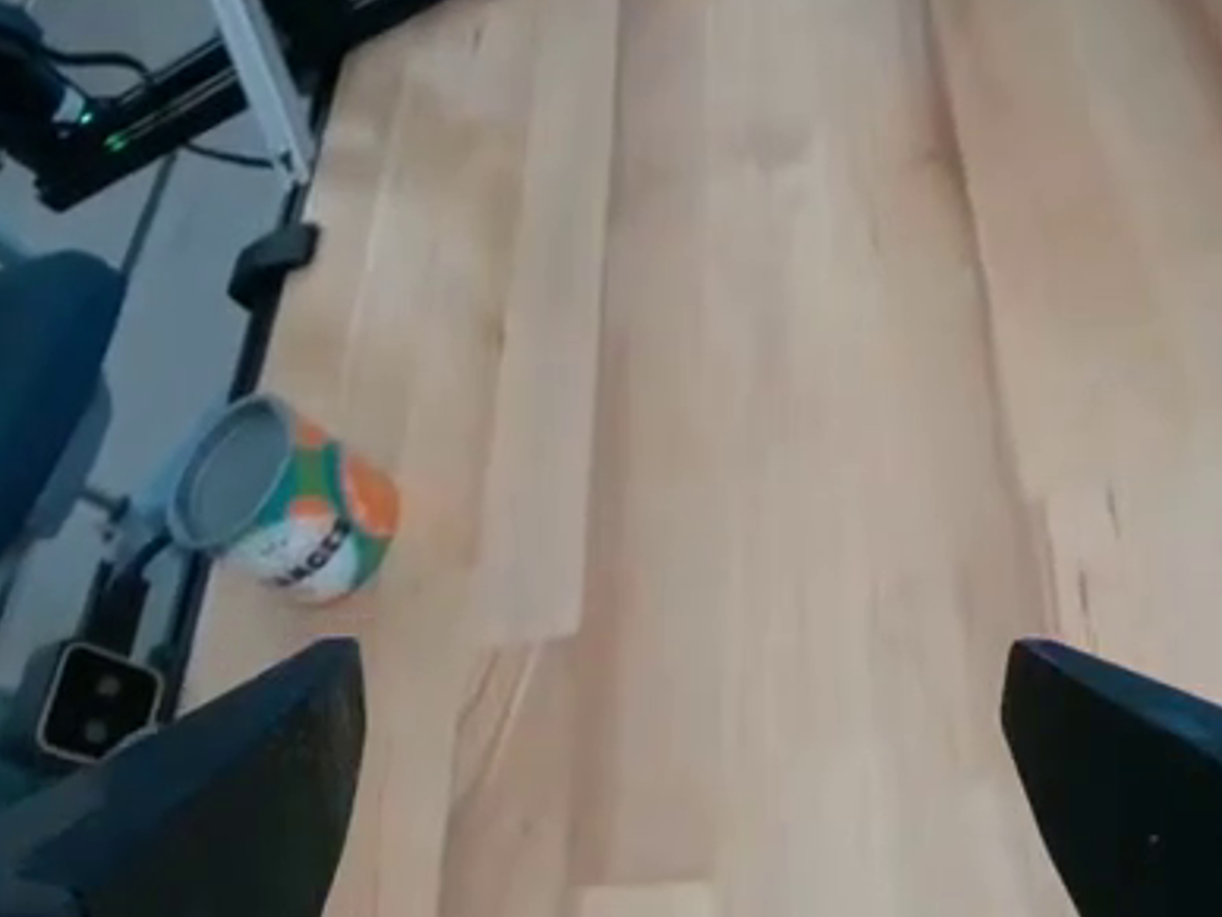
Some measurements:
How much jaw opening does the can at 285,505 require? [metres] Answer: About 0.058 metres.
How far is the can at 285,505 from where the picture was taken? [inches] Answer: About 14.2 inches.
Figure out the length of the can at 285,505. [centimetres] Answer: Looks like 8.2 centimetres.
